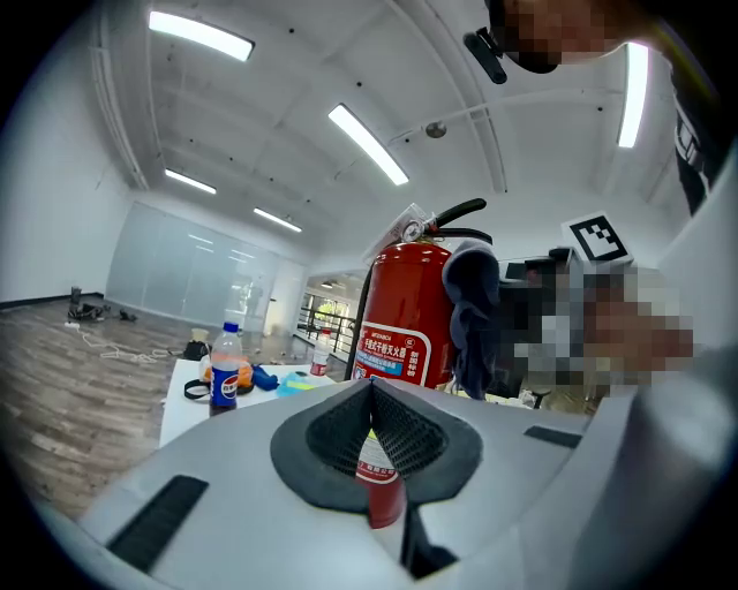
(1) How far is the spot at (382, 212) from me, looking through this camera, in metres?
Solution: ~3.863 metres
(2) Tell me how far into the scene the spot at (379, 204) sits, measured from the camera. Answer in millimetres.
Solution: ~3811 millimetres
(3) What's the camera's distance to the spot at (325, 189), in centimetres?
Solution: ~358.1 centimetres
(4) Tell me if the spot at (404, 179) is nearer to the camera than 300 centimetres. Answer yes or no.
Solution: Yes
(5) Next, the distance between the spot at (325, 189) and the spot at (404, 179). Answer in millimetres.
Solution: ~2365 millimetres
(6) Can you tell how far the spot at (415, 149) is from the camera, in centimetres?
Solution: ~220.9 centimetres
